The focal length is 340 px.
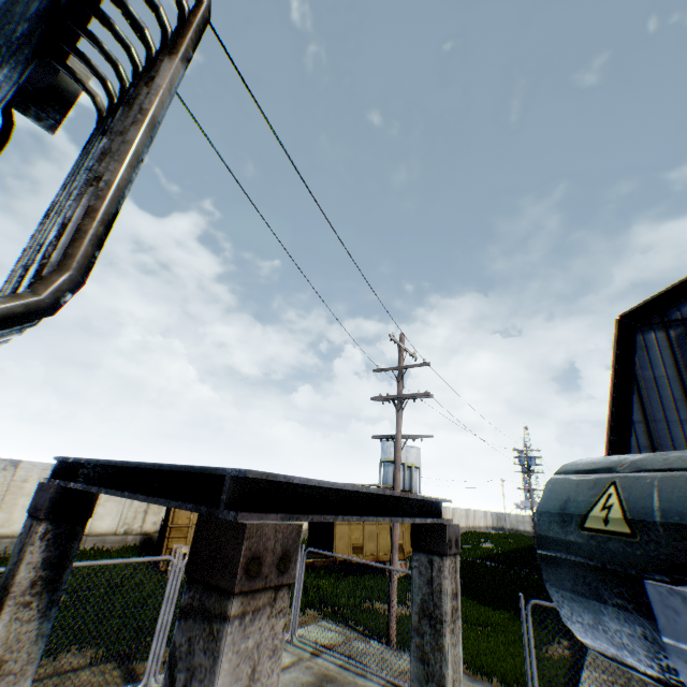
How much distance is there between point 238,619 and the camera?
1.24 m

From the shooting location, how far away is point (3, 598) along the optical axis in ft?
7.57

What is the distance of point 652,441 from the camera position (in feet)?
41.1

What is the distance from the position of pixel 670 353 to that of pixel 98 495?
17.9m

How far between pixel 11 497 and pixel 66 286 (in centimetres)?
1972

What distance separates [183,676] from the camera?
124cm

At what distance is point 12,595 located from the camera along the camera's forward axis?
2264 millimetres

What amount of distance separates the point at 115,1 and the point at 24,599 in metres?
4.01

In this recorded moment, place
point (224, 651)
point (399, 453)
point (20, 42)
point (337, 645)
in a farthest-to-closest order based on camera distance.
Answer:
point (399, 453) > point (337, 645) > point (20, 42) > point (224, 651)

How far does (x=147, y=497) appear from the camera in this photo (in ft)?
5.82

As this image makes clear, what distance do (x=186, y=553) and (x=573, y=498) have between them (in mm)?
16390

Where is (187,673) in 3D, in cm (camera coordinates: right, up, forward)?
(-56, -118, 123)

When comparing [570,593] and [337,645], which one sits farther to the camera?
[337,645]

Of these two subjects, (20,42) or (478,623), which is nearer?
(20,42)

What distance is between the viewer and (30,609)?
91.4 inches

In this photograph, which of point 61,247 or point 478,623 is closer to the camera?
point 61,247

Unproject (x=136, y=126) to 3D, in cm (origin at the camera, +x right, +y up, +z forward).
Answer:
(-95, 100, 158)

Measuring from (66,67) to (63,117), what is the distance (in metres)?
1.04

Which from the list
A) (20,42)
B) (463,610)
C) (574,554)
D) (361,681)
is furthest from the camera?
(463,610)

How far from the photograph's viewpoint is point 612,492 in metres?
1.29

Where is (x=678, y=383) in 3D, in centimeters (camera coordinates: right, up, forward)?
(1240, -149, 1270)

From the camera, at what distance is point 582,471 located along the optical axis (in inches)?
59.4

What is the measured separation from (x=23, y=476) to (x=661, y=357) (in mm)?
26715
